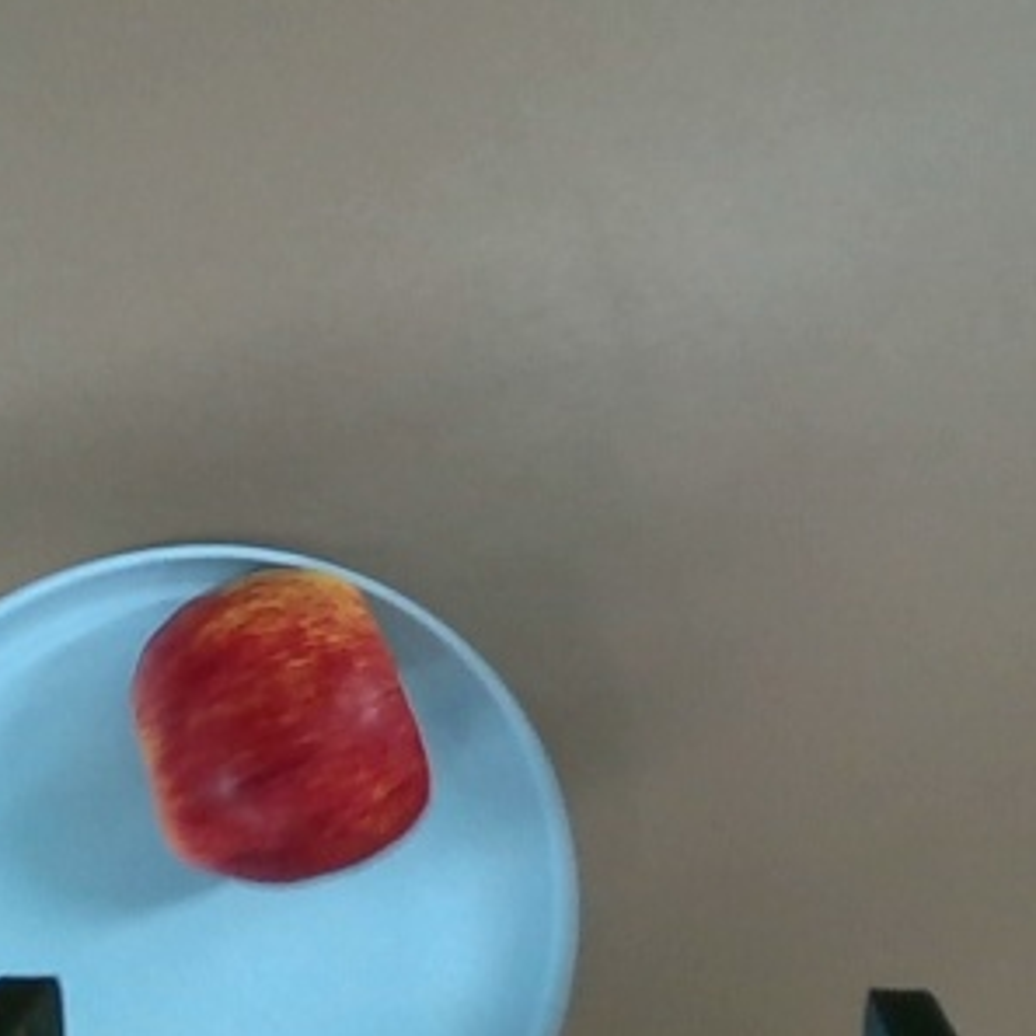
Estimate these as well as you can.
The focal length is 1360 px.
> what is distance of the apple seen at <287, 769> to the camera
Answer in m.
0.295
> How far should the jaws open to grab the apple seen at <287, 769>, in m?
0.059
